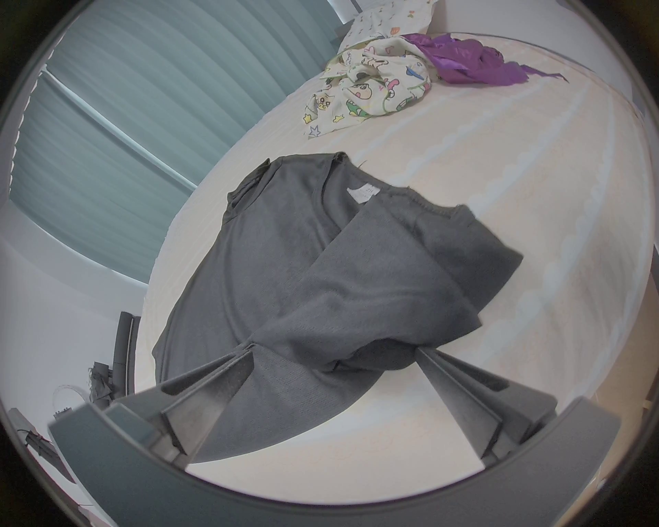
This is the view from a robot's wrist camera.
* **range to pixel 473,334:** 8.5 cm
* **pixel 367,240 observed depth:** 13.0 cm
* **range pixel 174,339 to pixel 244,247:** 27.5 cm
